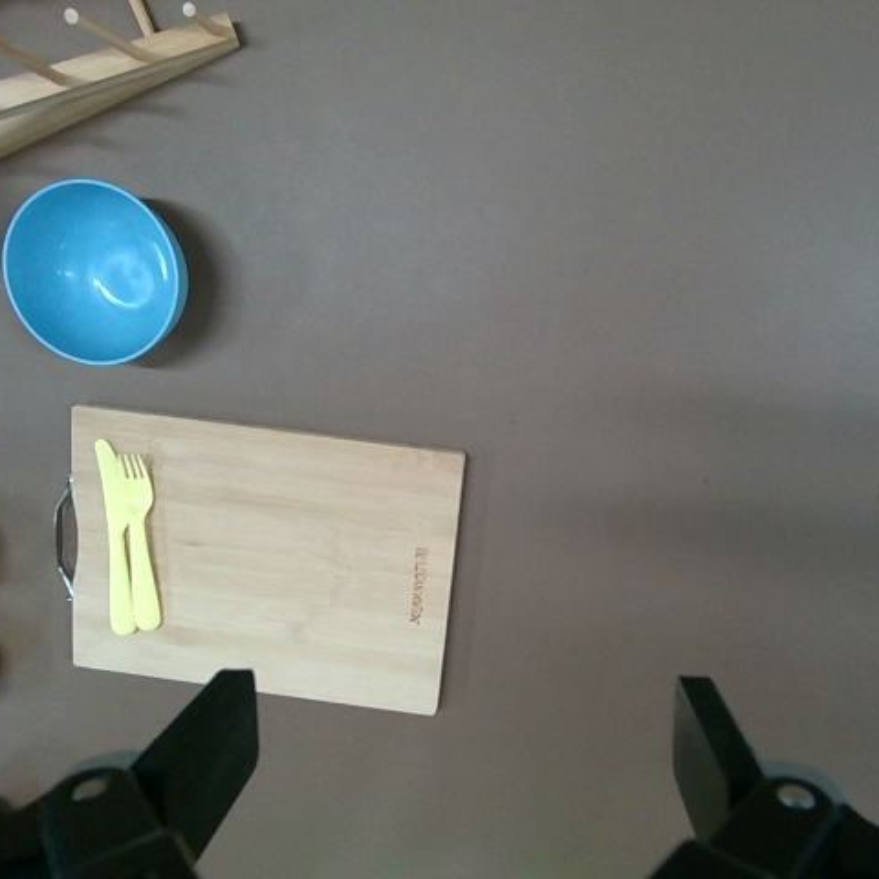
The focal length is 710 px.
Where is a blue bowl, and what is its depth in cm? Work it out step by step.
Position in the image: (96, 273)
Edge pixels: (32, 332), (152, 213)
Apparent size = sqrt((152 - 32)**2 + (332 - 213)**2) = 169 px
Physical size ~ 12.9 cm
Distance from the camera = focal length * physical size / apparent size = 710 * 12.9 / 169 = 54.2 cm
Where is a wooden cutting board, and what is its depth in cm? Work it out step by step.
Position in the image: (304, 548)
Edge pixels: (76, 538), (451, 584)
Apparent size = sqrt((451 - 76)**2 + (584 - 538)**2) = 378 px
Physical size ~ 32.8 cm
Distance from the camera = focal length * physical size / apparent size = 710 * 32.8 / 378 = 61.6 cm
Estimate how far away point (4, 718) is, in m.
0.66
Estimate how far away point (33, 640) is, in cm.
64.1
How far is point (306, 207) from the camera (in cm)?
56.2
